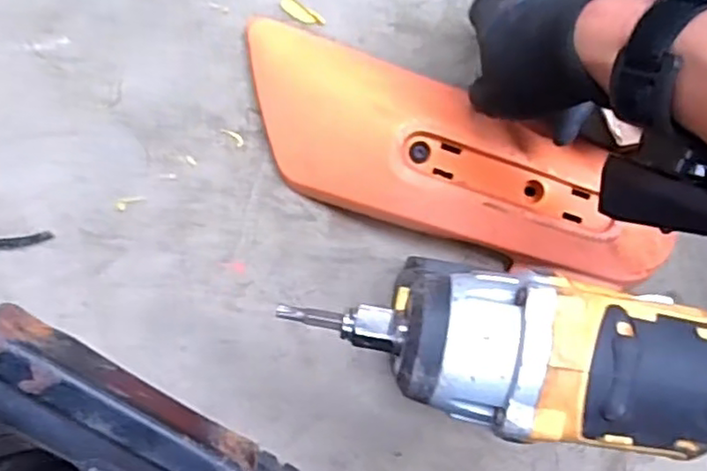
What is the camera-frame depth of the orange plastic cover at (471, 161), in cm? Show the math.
Opposite edges: (254, 88), (673, 252)
Actual size parallel to the image plane: about 30.9 cm
Size in pixels = sqrt((673 - 254)^2 + (252 - 88)^2) = 450 px
Focal length: about 660 px
Distance = focal length * actual size / size in pixels = 660 * 30.9 / 450 = 45.3 cm
